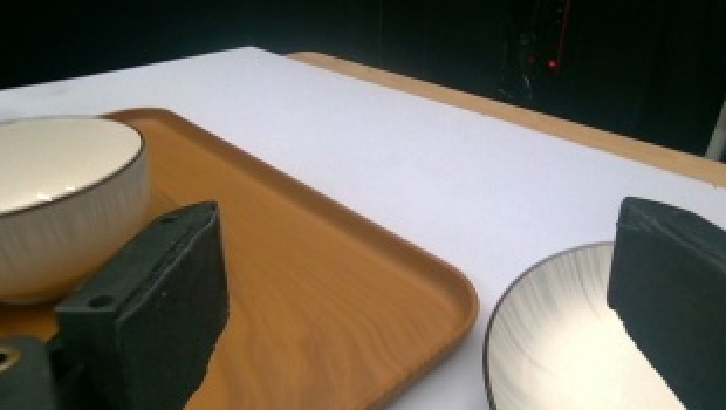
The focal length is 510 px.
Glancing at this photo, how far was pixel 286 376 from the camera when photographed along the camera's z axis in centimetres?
20.7

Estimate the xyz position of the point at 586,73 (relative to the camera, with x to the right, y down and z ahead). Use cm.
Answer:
(85.1, -49.9, 190.5)

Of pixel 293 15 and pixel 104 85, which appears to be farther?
pixel 293 15

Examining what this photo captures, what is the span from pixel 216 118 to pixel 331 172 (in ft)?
0.52

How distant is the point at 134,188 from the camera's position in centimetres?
23.9

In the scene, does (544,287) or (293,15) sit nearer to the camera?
(544,287)

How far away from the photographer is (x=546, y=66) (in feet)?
6.74

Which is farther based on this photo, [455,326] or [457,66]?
[457,66]

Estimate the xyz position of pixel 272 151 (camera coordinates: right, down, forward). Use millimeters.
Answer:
(-72, -44, 413)

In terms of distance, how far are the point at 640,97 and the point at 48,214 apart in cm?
180.1

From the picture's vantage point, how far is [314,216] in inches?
12.40

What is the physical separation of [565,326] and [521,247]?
0.08 metres

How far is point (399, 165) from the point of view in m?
0.39

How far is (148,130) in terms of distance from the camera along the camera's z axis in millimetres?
445

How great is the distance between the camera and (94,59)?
1.03 m

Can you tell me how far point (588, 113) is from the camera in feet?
6.27

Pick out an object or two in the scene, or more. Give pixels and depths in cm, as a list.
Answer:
- plate (570, 373): 20.4 cm
- tray (324, 268): 27.0 cm

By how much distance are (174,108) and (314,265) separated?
0.30 metres
